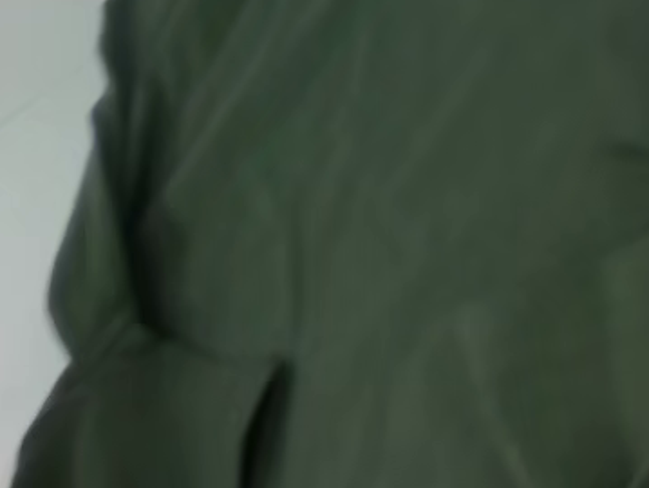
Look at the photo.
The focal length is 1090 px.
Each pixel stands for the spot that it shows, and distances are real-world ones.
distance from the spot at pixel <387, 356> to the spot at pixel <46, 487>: 6.1 inches
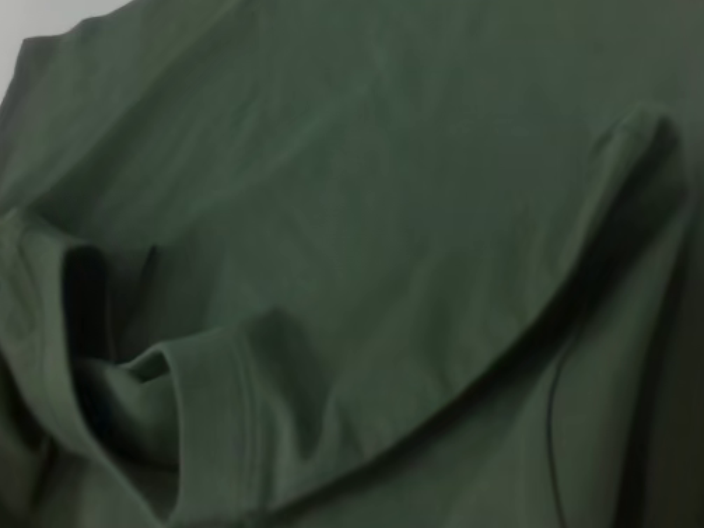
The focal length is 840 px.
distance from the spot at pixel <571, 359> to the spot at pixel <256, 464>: 4.5 inches
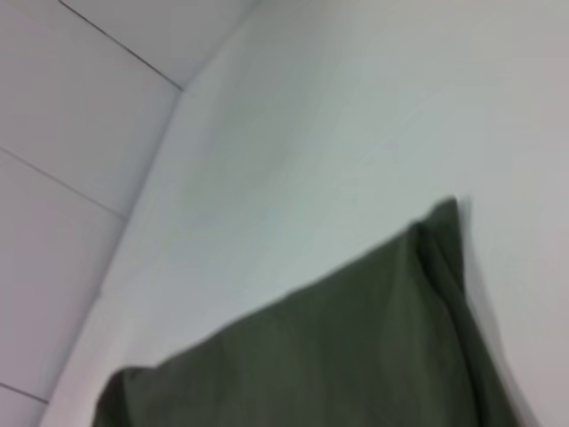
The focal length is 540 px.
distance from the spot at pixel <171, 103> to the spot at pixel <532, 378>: 46.5 inches
